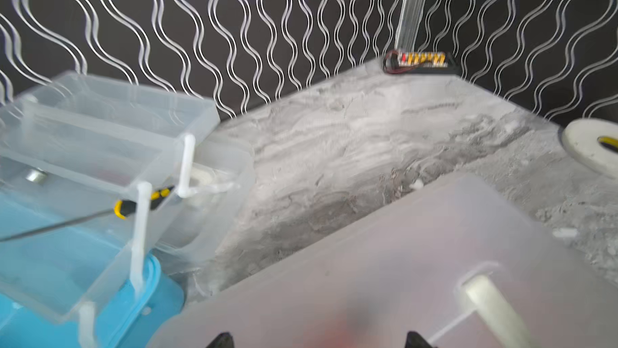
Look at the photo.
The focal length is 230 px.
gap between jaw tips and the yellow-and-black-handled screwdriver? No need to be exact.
Approximately 225 mm
